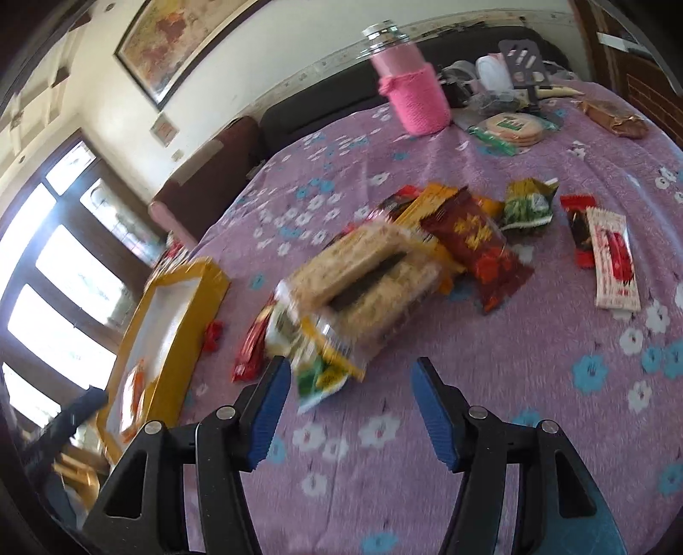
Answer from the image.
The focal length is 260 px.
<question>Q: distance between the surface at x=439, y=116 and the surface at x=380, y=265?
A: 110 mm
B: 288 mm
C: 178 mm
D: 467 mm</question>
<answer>B</answer>
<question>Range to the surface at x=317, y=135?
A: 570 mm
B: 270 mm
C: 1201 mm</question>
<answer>A</answer>
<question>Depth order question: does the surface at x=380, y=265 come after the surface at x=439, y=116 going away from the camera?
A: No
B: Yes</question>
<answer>A</answer>
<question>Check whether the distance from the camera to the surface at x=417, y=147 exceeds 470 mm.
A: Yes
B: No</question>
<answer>B</answer>
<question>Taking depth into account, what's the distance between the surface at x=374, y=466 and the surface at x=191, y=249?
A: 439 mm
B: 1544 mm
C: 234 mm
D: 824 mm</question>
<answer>B</answer>
